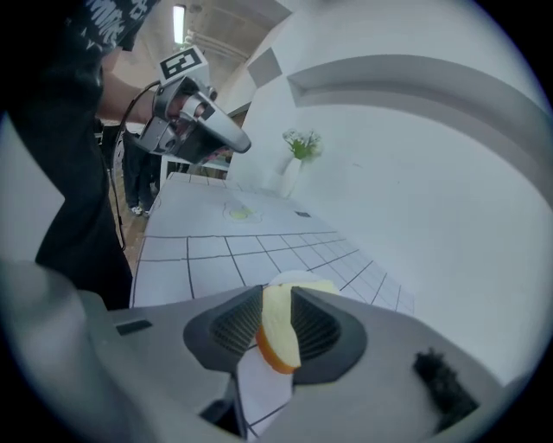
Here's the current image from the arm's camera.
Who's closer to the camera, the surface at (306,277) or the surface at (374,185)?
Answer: The surface at (306,277)
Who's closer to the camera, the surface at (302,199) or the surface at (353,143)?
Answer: The surface at (353,143)
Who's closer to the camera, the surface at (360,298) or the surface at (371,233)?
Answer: The surface at (360,298)
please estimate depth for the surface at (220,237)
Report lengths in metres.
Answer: 0.237 m
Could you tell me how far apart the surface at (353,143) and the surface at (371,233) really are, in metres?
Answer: 0.385 m
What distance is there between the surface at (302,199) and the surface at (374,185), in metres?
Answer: 0.357 m
